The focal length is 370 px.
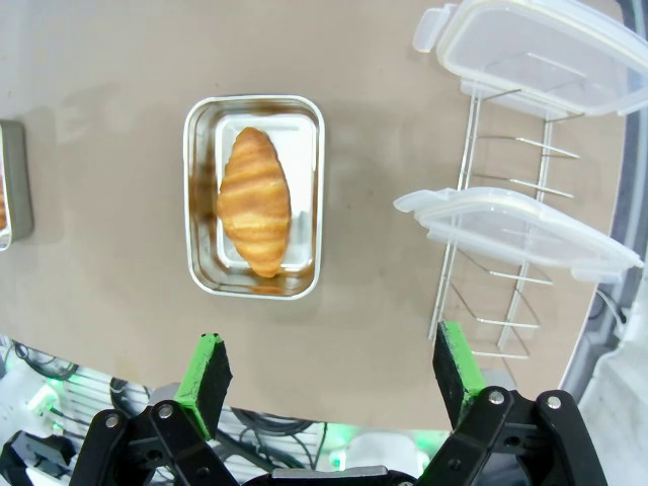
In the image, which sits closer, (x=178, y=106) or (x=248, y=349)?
(x=178, y=106)

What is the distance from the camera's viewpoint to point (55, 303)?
0.433 meters

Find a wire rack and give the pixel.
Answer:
(506,304)

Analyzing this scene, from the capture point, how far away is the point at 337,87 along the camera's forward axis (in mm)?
340

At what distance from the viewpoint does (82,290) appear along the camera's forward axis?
1.385 feet

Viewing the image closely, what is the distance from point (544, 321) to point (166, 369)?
0.483 m

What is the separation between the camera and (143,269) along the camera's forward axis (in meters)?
0.406

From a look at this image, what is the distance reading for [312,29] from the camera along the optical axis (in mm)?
325

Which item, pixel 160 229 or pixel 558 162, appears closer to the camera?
pixel 558 162

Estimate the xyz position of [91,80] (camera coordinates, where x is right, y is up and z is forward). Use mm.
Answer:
(-280, 204, 348)

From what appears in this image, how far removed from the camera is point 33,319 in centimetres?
44.7

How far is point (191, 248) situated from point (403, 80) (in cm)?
26.3

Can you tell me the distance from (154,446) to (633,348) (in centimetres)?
176.5

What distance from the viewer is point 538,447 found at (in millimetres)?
80

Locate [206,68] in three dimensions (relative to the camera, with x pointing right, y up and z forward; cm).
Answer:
(-12.4, 19.0, 34.1)

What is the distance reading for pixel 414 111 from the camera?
1.117 feet

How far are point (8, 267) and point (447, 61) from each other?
65.1 cm

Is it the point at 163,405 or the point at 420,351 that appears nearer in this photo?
the point at 163,405
